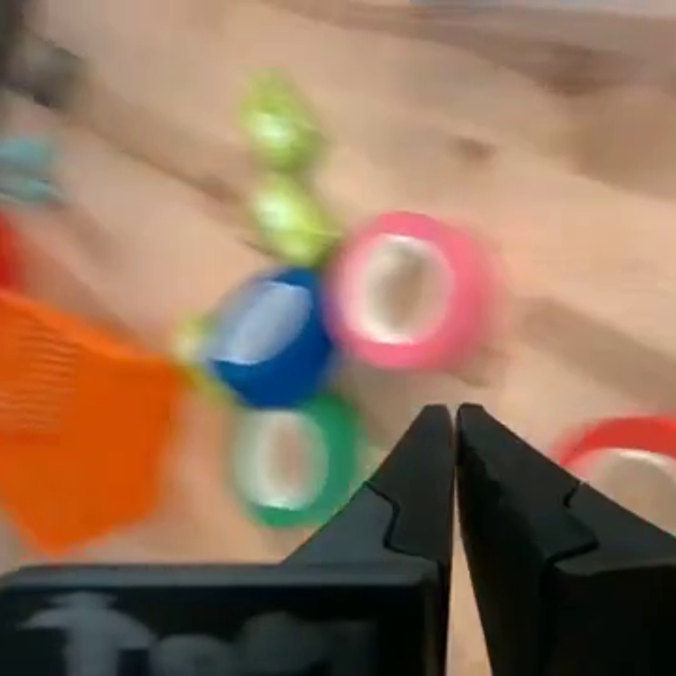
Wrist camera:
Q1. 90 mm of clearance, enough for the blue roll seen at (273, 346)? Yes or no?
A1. yes

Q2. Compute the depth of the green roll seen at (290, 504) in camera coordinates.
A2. 259 mm

